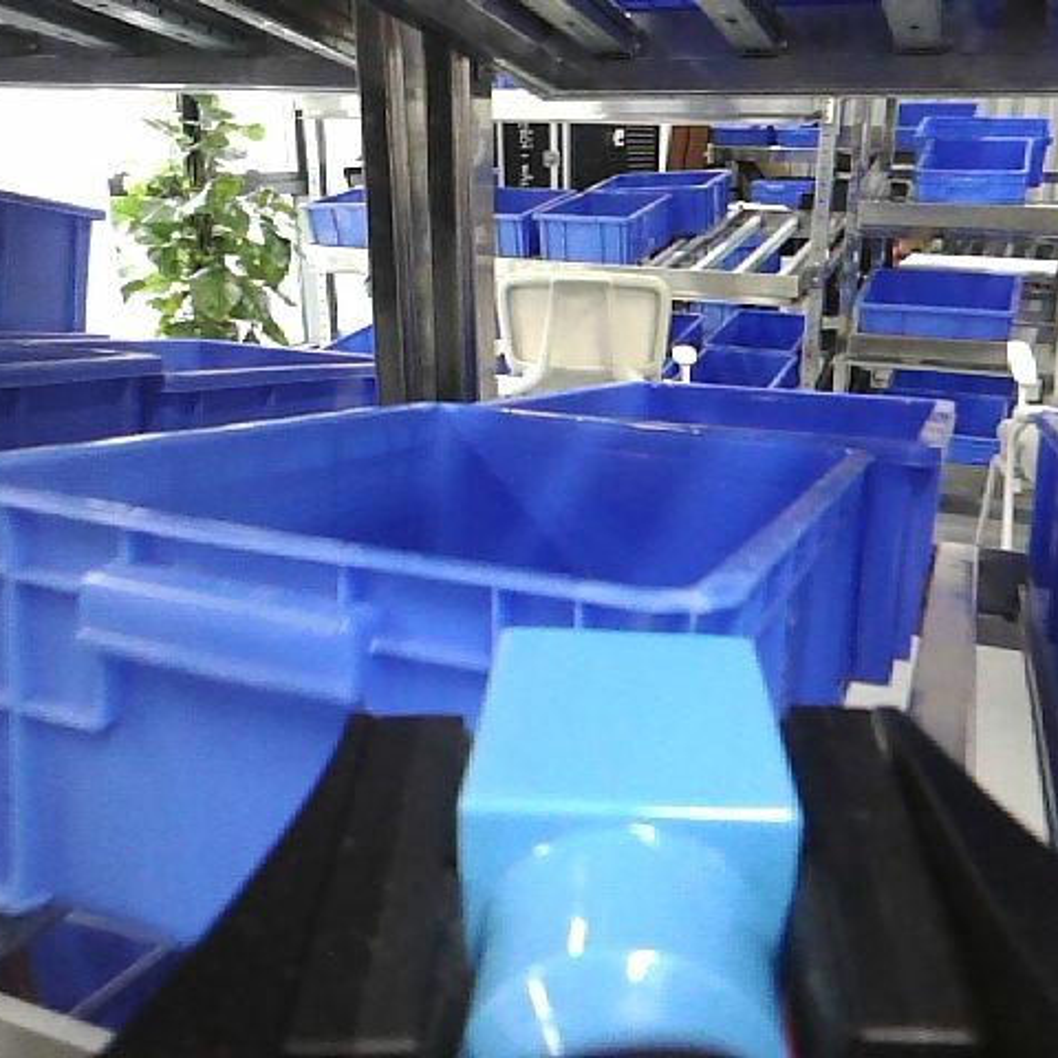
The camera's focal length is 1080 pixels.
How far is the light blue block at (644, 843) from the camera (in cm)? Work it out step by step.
True span: about 3.0 cm
Edge pixels: (459, 843), (799, 843)
Apparent span = 799 - 459 = 340 px
Distance = focal length * true span / apparent span = 1080 * 3.0 / 340 = 9.5 cm
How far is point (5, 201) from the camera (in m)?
1.091
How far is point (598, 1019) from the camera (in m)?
0.081
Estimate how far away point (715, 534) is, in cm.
72.8
